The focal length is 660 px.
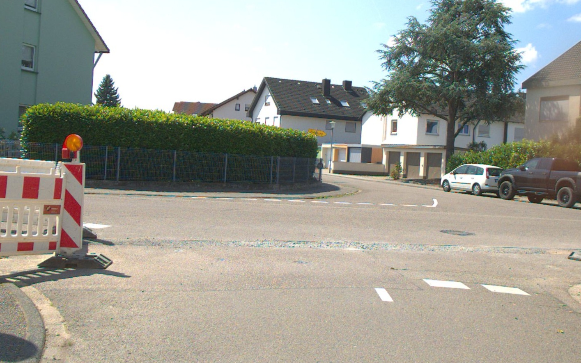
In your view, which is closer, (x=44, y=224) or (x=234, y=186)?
(x=44, y=224)

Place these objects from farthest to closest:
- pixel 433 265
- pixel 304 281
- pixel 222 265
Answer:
1. pixel 433 265
2. pixel 222 265
3. pixel 304 281

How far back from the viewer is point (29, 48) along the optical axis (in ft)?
103

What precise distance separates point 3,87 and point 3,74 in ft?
1.87

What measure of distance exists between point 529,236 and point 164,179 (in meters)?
13.2

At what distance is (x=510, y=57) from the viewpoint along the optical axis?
45727 mm

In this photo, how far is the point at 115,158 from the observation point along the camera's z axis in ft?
72.0

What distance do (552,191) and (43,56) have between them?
24.4m

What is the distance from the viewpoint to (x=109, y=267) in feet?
27.0

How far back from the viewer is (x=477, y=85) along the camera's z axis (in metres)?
45.5

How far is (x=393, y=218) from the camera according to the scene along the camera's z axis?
15.5 m

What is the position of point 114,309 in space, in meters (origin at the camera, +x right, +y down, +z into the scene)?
(-1.68, 1.17, 6.39)

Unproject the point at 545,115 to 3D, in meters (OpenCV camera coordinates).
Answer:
(16.49, -4.07, 42.92)

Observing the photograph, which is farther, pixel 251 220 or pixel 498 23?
pixel 498 23

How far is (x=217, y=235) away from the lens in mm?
11400

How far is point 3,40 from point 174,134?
11.3 m

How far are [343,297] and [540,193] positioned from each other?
90.3 feet

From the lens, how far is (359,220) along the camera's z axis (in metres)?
14.9

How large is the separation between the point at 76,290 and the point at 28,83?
26599 millimetres

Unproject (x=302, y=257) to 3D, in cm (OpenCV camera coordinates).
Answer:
(18, 106, 974)

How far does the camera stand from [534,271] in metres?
10.0

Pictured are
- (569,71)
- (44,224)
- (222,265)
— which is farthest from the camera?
(569,71)

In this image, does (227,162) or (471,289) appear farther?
(227,162)
